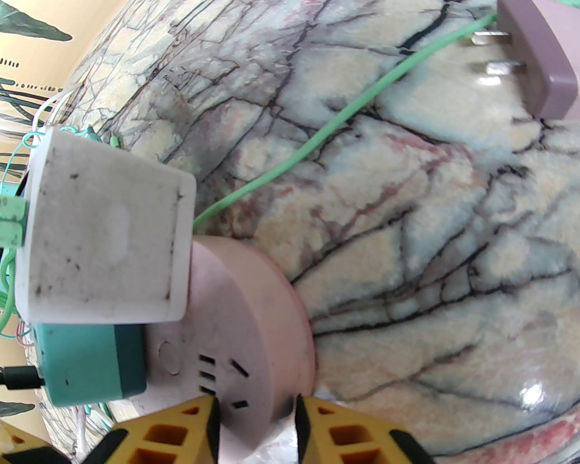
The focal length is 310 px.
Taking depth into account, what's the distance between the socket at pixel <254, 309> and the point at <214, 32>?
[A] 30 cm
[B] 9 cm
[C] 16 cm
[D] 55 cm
[C] 16 cm

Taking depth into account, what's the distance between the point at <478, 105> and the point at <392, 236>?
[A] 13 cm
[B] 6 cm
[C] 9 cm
[B] 6 cm

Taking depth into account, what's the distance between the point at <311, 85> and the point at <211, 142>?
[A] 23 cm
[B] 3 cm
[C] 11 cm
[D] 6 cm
[D] 6 cm

